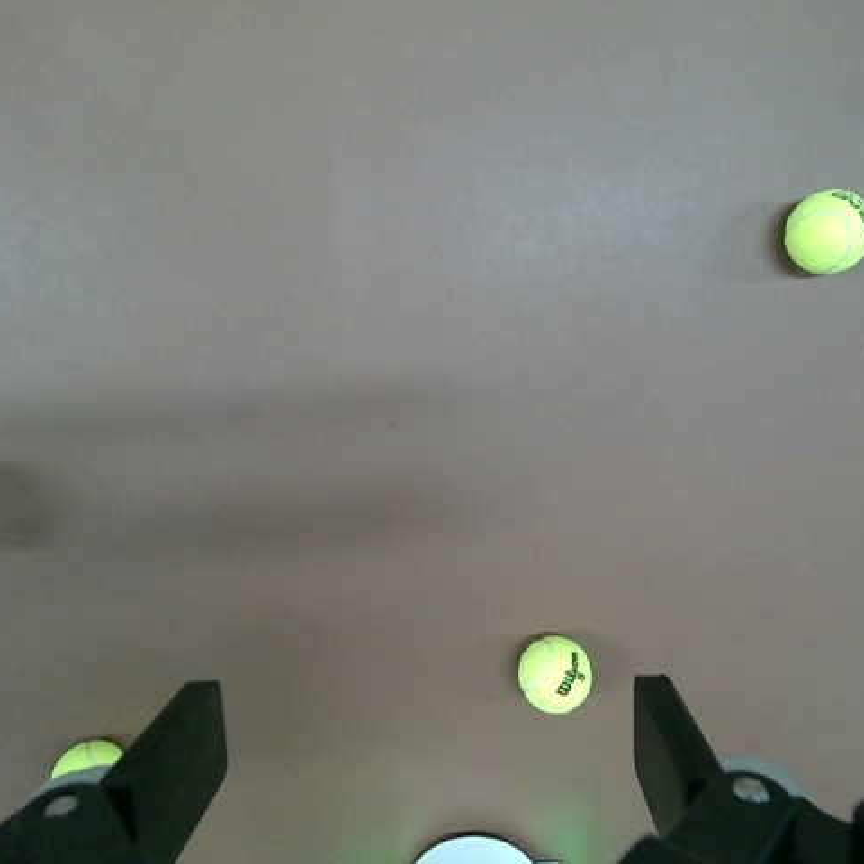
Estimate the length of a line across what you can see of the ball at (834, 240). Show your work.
Real size: about 6.5 cm
Opposite edges: (811, 194), (848, 267)
Size in pixels = sqrt((848 - 811)^2 + (267 - 194)^2) = 82 px
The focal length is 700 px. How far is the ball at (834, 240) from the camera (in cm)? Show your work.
Distance from the camera = focal length * real size / size in pixels = 700 * 6.5 / 82 = 55.5 cm
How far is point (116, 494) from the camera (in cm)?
64.2
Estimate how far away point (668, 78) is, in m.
0.568
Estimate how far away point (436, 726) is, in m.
0.694
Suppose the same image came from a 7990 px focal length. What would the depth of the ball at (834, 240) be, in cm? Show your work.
Distance from the camera = focal length * real size / size in pixels = 7990 * 6.5 / 82 = 633.4 cm
